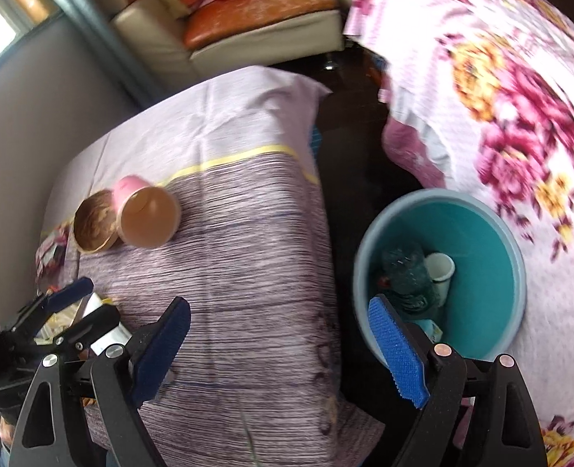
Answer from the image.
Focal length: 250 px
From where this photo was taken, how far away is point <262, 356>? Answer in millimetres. 207 mm or so.
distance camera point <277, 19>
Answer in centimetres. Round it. 70 cm, roughly.
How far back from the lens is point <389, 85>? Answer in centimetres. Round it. The camera is 51 cm from point <389, 85>.
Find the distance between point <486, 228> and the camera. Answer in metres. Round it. Close to 0.26 m.
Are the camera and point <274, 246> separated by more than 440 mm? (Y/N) N.
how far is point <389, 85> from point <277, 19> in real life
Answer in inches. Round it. About 22 in apart.
